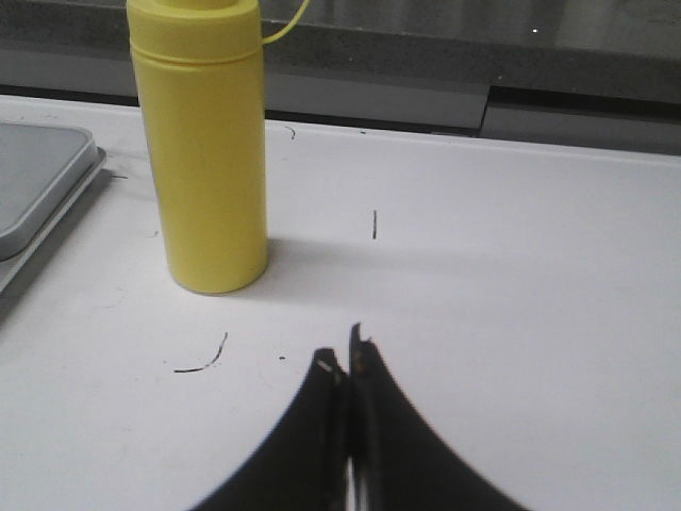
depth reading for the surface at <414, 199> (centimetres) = 43
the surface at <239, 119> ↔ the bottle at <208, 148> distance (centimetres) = 2
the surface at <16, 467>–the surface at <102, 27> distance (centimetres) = 39
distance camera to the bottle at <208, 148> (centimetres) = 26
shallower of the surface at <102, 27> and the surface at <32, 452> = surface at <32, 452>
